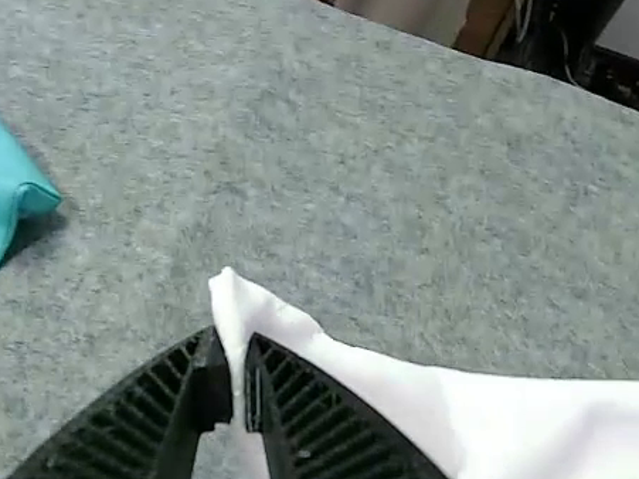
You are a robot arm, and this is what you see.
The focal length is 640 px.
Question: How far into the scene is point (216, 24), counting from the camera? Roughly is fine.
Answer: Point (216, 24) lies at roughly 39 cm from the camera.

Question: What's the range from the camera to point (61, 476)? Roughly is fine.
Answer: Measured from the camera, point (61, 476) is 9 cm away.

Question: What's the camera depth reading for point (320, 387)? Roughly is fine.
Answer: The distance between the lens and point (320, 387) is 12 cm.

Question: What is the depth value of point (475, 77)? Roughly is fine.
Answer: The distance between the lens and point (475, 77) is 41 cm.

